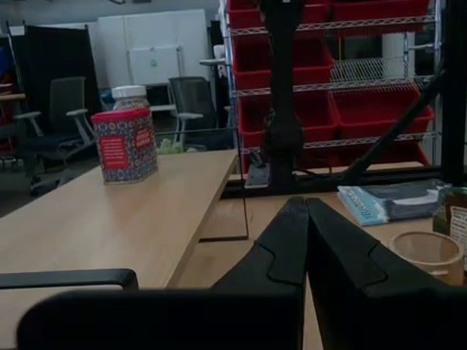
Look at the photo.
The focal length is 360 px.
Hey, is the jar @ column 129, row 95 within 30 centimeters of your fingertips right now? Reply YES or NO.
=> NO
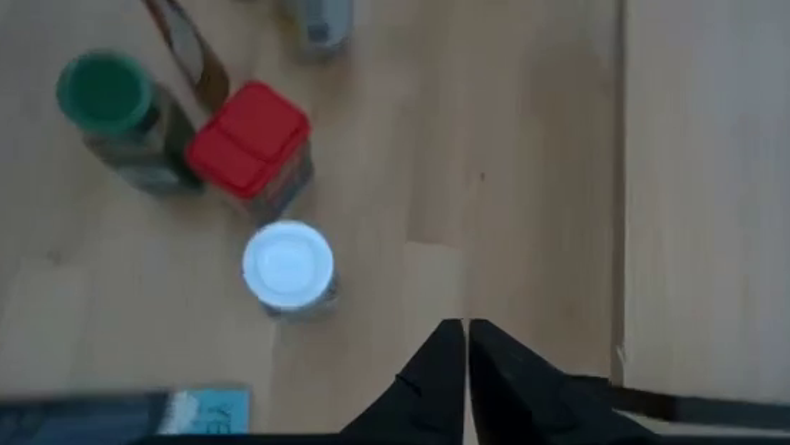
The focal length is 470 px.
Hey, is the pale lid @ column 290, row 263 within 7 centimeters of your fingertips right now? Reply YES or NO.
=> NO
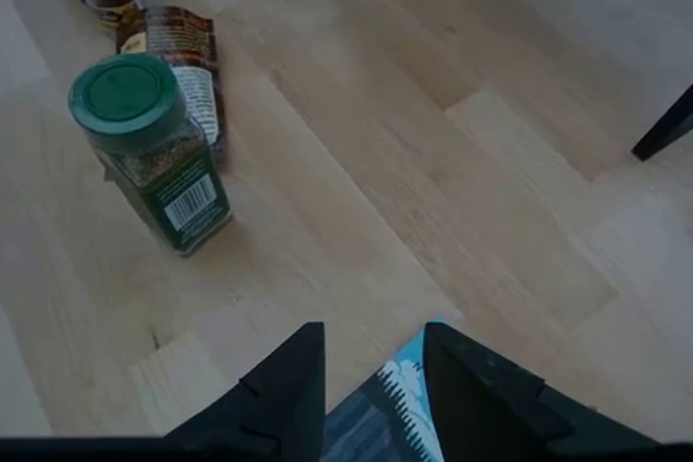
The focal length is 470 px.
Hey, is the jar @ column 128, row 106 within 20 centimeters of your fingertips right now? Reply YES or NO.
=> YES
